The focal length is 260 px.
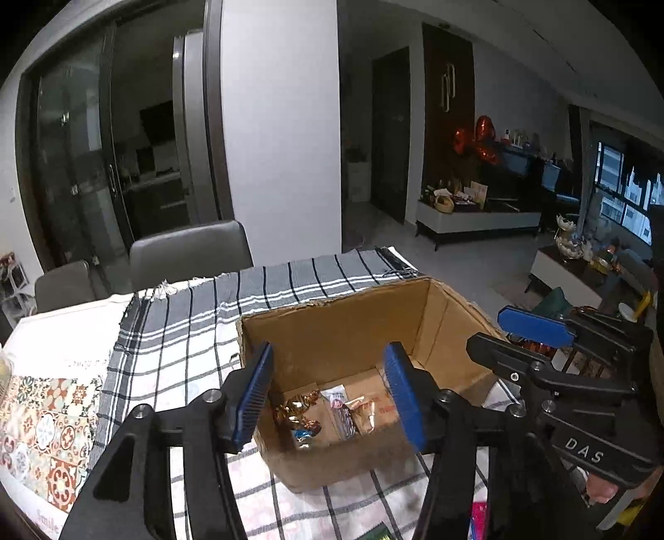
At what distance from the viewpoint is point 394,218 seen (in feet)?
9.784

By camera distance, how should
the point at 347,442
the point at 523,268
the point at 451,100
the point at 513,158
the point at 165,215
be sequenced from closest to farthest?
1. the point at 347,442
2. the point at 451,100
3. the point at 523,268
4. the point at 513,158
5. the point at 165,215

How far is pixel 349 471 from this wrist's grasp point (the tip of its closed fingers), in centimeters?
16.1

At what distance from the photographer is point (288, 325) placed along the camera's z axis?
10.21 inches

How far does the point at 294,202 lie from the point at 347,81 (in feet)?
8.937

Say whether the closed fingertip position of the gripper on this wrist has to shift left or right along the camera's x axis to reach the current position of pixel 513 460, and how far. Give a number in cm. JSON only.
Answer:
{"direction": "right", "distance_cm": 5.5}

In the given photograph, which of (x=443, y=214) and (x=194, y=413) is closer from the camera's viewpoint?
(x=194, y=413)

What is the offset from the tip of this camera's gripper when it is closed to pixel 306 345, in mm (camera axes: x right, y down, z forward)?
(-25, 36, 153)

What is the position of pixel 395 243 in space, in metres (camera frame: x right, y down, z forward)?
(0.646, -0.380, 2.410)

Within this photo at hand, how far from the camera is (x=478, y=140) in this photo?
202.3 cm

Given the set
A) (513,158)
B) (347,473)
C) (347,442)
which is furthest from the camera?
(513,158)

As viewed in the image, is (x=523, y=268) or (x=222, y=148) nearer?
(x=222, y=148)

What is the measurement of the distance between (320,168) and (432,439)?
53.54 inches

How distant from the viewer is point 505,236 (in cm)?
262.9

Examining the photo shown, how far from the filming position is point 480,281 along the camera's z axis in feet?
6.028

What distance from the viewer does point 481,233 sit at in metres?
2.512

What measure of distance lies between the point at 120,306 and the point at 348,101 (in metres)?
3.591

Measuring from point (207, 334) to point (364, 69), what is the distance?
12.189 feet

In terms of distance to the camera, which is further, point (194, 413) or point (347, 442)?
point (347, 442)

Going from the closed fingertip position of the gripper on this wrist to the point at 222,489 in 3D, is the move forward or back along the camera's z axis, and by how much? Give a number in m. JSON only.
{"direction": "back", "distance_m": 0.088}

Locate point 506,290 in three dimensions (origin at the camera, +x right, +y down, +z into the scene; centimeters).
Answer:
(144.5, 6.0, 172.0)

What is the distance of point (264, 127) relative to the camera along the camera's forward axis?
1.054m

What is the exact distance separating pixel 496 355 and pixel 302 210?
1.341 meters

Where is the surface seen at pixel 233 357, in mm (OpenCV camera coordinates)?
(-157, 122, 385)

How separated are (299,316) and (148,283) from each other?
56.4 cm

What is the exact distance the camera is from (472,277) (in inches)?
74.26

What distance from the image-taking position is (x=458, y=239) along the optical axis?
2.438 m
